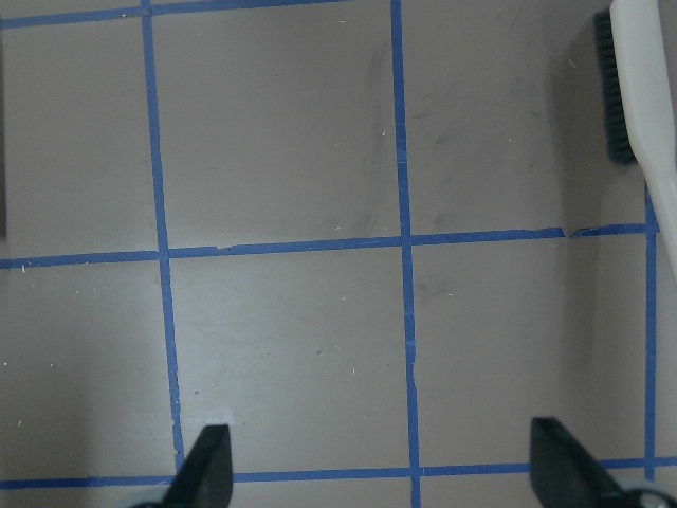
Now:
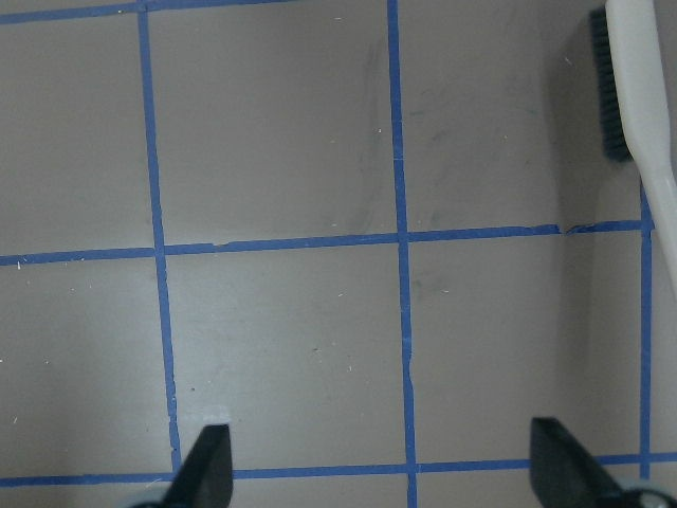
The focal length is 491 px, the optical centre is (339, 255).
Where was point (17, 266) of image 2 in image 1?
[21, 269]
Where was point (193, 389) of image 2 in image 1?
[196, 392]
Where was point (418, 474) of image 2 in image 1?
[421, 478]
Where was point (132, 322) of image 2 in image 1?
[136, 325]
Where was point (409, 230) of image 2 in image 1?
[413, 233]
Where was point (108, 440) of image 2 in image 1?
[112, 443]
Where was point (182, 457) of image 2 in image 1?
[184, 459]
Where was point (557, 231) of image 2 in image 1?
[562, 234]
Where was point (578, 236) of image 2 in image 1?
[582, 239]
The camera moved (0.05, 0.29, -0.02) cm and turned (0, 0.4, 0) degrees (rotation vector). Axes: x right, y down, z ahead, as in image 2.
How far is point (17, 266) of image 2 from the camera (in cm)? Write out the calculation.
Same point in image 1: (21, 269)
Lens distortion: small
With the camera's turn undone = (21, 269) rotated by (0, -0.4, 0) degrees = (16, 269)
Disparity in y = 269 - 266 = 3 px, too small to triangulate
Depth by eye ≈ 50.0 cm
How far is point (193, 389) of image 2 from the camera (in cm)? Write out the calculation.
Same point in image 1: (196, 392)
Lens distortion: small
With the camera's turn undone = (196, 392) rotated by (0, -0.4, 0) degrees = (192, 392)
Disparity in y = 392 - 389 = 3 px, too small to triangulate
Depth by eye ≈ 50.6 cm
